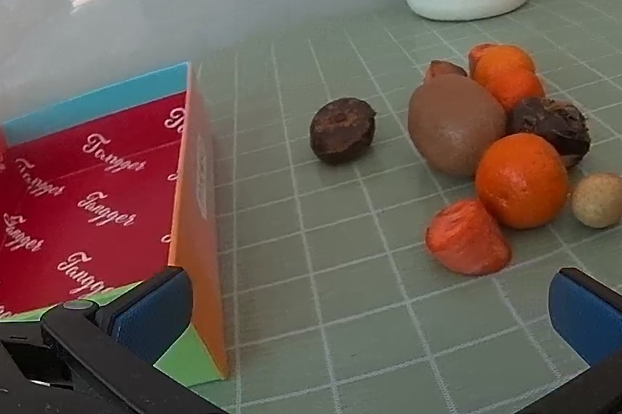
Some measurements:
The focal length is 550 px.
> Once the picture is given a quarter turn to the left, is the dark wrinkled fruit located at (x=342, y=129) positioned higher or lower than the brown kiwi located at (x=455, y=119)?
lower
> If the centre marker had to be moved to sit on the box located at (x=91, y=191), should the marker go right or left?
left
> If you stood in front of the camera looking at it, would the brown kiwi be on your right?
no
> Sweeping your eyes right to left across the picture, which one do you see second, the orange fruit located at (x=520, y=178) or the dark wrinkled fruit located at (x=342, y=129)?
the dark wrinkled fruit
